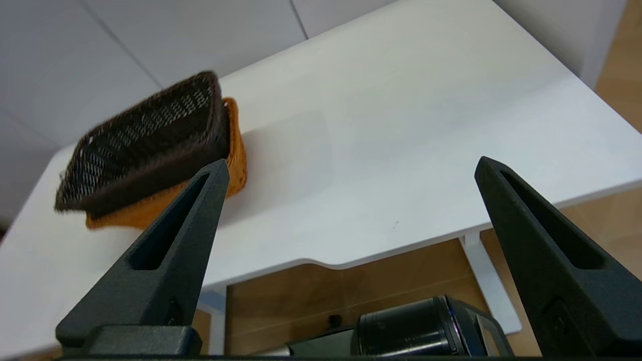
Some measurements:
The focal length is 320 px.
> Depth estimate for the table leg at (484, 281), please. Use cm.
91.2
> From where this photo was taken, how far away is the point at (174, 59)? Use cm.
81.9
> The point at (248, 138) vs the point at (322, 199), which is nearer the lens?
point at (322, 199)
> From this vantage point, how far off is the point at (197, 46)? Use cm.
80.2
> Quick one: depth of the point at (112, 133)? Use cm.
63.1
